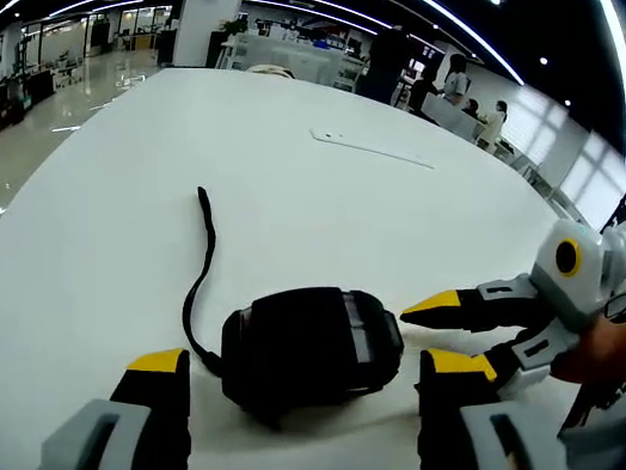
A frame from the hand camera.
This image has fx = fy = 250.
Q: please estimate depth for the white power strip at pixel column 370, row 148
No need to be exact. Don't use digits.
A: four hundred seventy millimetres
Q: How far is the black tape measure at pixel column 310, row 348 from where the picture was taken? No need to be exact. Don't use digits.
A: eighty-four millimetres
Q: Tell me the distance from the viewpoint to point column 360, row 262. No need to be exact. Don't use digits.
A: two hundred thirty-six millimetres
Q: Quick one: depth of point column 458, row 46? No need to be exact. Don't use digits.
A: four thousand three hundred twenty-one millimetres
